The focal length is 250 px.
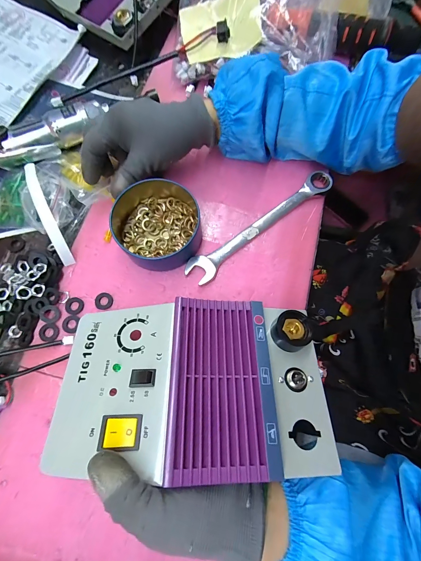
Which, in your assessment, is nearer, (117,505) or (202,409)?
(117,505)

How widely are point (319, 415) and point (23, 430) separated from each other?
11.30 inches

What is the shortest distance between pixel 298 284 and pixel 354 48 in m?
0.379

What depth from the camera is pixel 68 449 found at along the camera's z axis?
7.42 inches

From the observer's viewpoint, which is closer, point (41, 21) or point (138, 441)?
point (138, 441)

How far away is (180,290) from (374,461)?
1.088ft

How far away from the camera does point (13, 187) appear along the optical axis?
331 millimetres

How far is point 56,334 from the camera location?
0.275 metres

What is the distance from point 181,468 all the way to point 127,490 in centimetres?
3.6

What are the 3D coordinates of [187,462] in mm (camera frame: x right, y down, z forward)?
(-16, 133, 175)

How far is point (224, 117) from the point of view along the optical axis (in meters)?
0.277

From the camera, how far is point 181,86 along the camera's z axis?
0.389 metres

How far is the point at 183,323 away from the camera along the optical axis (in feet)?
0.764

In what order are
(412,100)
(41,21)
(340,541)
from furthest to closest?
(41,21), (412,100), (340,541)

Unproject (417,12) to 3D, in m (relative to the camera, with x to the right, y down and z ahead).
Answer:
(0.348, -0.444, 0.430)

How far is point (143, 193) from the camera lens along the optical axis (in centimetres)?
31.9

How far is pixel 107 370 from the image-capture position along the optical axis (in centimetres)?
21.9

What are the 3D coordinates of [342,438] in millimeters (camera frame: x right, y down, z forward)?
(188, 224, 334)

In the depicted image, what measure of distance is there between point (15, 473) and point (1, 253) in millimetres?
238

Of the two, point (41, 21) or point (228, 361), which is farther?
point (41, 21)

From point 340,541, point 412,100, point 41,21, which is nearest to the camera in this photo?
point 340,541

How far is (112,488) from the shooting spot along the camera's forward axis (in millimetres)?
158

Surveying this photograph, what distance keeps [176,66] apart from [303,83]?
0.656ft
